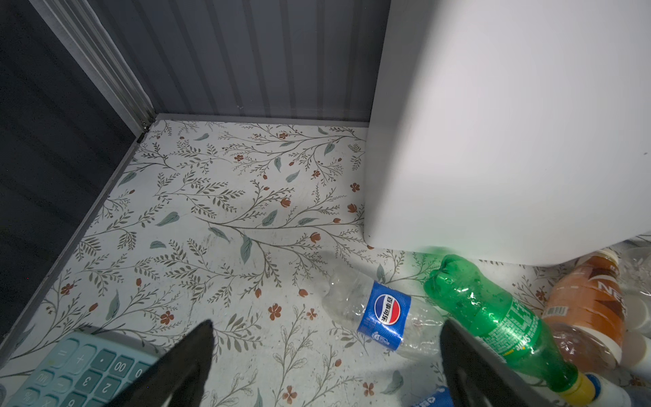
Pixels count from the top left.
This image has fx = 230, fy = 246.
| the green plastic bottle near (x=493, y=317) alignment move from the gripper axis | 17 cm right, then 11 cm down |
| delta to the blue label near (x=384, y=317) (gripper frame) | 6 cm right, then 11 cm down, then 9 cm forward |
